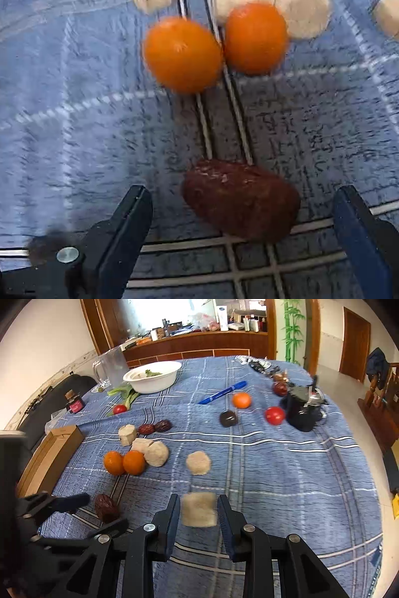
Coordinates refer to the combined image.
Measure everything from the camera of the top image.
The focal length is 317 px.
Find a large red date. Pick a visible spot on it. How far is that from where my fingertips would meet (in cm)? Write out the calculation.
Where the fingertips would meet: at (242, 188), depth: about 13.1 cm
Large red date: at (242, 205), depth: about 10.5 cm
Ahead = object depth - fingertip depth = 10.5 - 13.1 = -2.6 cm
Right of the fingertips: about 0.0 cm
Down from the fingertips: about -0.1 cm
Distance = sqrt(ahead^2 + right^2 + down^2) = sqrt((-2.6)^2 + 0.0^2 + (-0.1)^2) = 2.6 cm
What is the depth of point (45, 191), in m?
0.125
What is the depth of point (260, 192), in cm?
10.6
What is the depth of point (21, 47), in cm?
16.3
